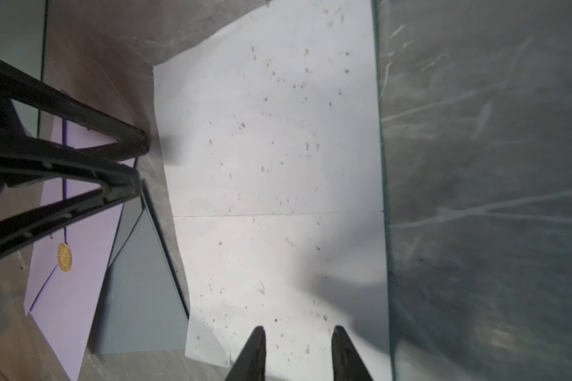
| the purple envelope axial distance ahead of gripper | 93 mm. |
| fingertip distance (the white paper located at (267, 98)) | 100 mm. |
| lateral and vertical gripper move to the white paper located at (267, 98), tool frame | Left: 16 mm, up: 80 mm. |
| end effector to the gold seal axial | 102 mm. |
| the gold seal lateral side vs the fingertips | Left. |
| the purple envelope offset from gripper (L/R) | Left: 216 mm. |
